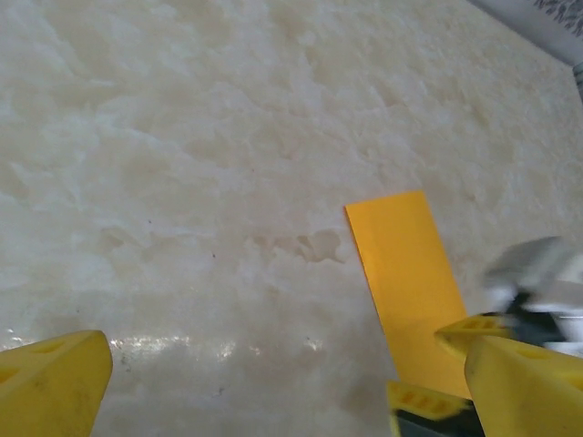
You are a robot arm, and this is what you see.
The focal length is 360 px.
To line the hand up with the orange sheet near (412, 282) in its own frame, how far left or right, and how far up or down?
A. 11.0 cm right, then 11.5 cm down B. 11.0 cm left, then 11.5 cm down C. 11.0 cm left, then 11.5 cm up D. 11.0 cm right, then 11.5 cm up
A.
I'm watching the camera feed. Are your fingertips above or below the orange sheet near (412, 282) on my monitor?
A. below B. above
A.
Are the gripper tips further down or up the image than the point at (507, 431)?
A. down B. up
B.
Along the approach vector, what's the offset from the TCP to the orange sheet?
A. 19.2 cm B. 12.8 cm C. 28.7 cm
A.
